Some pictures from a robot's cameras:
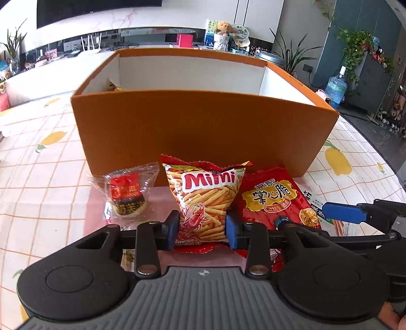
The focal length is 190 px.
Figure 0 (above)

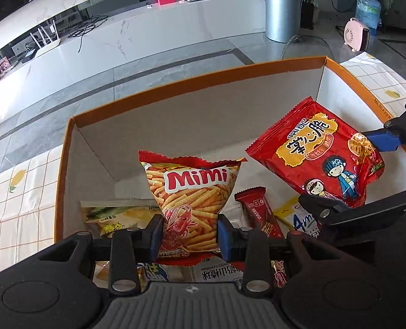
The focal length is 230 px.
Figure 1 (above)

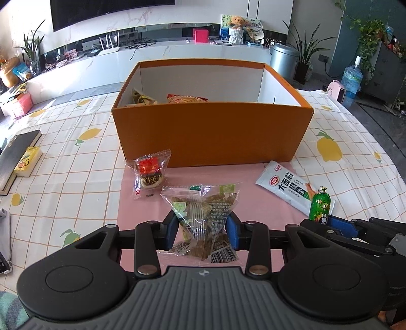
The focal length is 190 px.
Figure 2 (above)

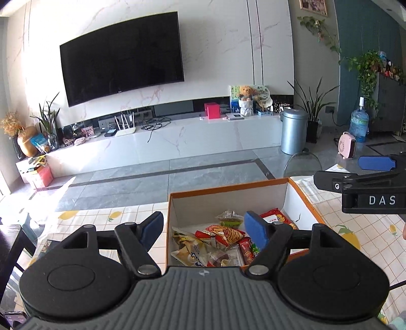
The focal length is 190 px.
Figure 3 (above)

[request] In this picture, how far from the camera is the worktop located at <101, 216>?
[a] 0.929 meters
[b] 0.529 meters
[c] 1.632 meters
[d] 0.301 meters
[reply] [b] 0.529 meters
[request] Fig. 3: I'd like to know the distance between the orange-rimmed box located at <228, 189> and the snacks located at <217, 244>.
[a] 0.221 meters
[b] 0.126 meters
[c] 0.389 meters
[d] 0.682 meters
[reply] [b] 0.126 meters
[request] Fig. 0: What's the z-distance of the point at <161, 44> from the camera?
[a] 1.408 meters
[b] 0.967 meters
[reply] [a] 1.408 meters
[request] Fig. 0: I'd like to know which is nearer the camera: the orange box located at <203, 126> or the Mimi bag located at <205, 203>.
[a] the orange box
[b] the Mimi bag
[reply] [b] the Mimi bag
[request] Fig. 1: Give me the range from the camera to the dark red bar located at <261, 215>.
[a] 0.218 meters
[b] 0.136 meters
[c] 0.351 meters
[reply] [a] 0.218 meters
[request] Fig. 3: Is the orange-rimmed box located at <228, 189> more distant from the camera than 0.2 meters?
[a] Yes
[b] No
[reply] [a] Yes
